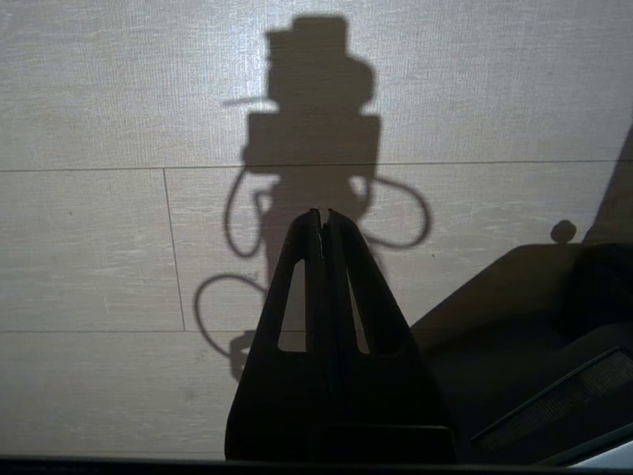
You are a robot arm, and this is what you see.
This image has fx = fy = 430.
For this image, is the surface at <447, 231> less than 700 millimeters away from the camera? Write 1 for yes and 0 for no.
1
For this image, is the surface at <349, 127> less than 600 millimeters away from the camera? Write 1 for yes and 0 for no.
1
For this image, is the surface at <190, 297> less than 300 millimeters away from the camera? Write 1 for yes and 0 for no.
0
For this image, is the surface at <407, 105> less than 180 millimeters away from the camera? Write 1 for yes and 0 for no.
0
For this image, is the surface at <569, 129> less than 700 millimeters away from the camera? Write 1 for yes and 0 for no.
1
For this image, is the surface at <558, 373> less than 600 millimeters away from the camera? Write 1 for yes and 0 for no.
1
